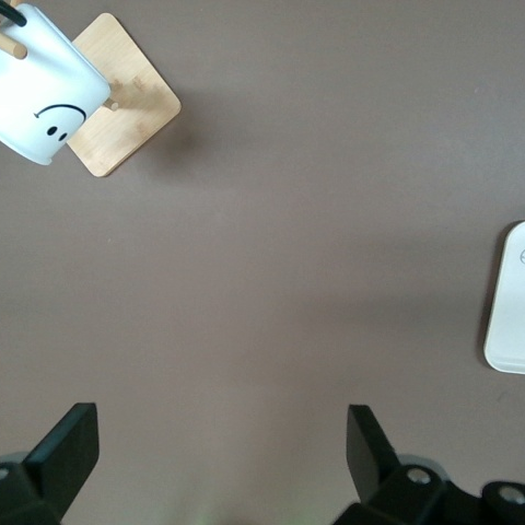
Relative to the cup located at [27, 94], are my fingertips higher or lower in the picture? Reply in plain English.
In the picture, the fingertips appear lower than the cup located at [27, 94].

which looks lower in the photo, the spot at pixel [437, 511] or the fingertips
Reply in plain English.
In the photo, the spot at pixel [437, 511] appears lower than the fingertips.

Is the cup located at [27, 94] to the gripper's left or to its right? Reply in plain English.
To reach the cup located at [27, 94], the hand has to go left.

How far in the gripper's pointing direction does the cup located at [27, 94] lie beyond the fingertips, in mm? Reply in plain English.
The along-axis distance from the fingertips to the cup located at [27, 94] works out to 160 millimetres.

